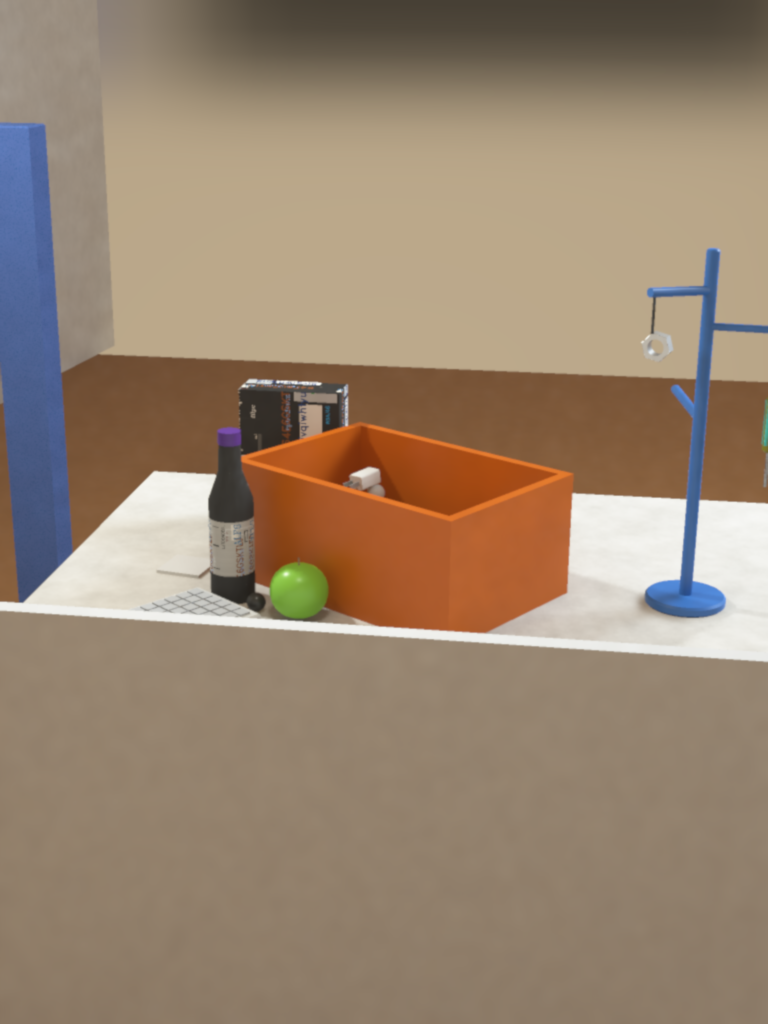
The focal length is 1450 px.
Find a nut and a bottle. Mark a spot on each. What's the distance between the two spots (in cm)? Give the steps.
Nut: at (665, 342), depth ≈ 176.9 cm
Bottle: at (231, 524), depth ≈ 188.9 cm
Offset in the image plane ≈ 58.6 cm
Depth offset = 188.9 - 176.9 = 12.0 cm
Straight-line distance = √(offset in the image plane² + depth offset²) = √(58.6² + 12.0²) = 59.8 cm
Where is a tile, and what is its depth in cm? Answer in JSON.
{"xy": [186, 566], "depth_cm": 204.5}
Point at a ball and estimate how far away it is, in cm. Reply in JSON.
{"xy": [256, 601], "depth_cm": 189.0}
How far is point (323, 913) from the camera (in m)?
1.430
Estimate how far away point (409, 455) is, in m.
2.088
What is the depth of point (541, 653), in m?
1.308
